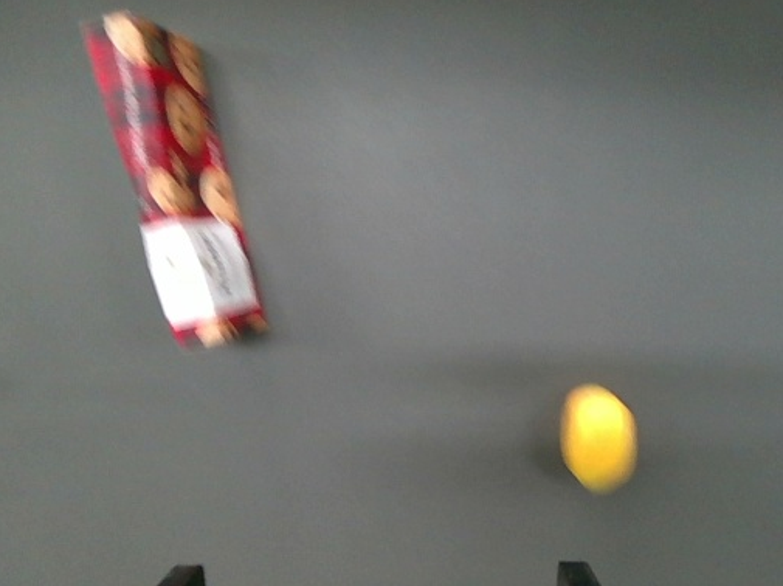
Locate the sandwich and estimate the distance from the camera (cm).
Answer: I can't tell, because I don't see any sandwich.
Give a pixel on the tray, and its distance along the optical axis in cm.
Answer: I can't find the tray in this picture.
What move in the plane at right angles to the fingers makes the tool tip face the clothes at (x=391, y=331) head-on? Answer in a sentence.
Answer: I'd need a view that shows the clothes, and this one doesn't.
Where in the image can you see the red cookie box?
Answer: (x=174, y=177)
